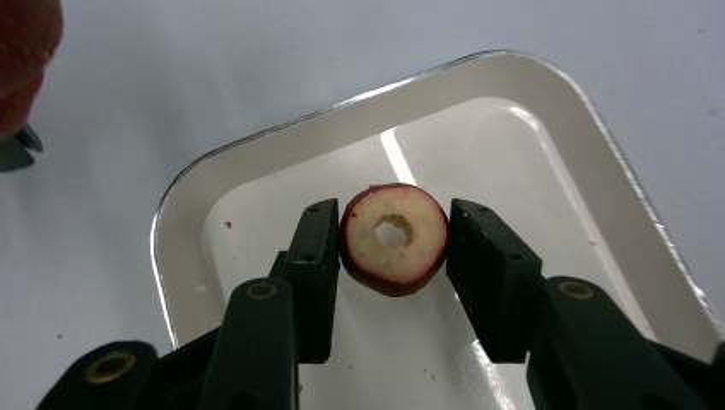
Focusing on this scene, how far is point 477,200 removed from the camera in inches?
5.19

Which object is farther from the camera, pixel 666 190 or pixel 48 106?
pixel 48 106

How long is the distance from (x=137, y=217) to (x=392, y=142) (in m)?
0.10

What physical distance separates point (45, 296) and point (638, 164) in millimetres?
222

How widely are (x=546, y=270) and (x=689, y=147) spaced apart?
72mm

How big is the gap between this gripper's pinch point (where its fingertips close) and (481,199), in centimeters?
4.0

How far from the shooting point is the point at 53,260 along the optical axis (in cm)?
13.9

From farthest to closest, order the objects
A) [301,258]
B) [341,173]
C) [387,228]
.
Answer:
[341,173] → [387,228] → [301,258]

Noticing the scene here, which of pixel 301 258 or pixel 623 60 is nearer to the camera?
pixel 301 258

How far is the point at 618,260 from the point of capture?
123 millimetres

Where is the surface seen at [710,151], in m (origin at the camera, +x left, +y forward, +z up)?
(-0.126, 0.133, 0.019)

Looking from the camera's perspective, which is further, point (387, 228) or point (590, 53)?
point (590, 53)

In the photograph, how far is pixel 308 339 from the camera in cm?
7.1

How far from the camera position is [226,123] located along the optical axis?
0.482ft

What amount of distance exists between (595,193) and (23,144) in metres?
0.17

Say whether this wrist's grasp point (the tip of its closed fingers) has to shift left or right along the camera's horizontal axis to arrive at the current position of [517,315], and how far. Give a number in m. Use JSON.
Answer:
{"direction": "right", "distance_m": 0.021}

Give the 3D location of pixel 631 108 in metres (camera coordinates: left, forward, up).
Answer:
(-0.101, 0.139, 0.036)

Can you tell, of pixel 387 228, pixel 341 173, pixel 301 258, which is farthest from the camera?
pixel 341 173

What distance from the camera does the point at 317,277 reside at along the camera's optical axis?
69 millimetres

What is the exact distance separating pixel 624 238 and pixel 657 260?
11mm

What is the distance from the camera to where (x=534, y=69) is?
0.411 feet

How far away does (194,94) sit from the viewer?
151 millimetres

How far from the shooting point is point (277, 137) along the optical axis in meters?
0.13

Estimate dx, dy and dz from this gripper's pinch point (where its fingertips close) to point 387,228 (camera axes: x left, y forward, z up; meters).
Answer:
(0.001, 0.004, -0.001)

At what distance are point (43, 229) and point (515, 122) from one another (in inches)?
7.23

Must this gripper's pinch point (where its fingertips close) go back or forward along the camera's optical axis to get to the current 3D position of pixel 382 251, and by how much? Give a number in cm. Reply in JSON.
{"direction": "back", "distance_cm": 3.0}

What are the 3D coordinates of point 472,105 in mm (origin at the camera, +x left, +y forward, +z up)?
(-42, 140, 38)
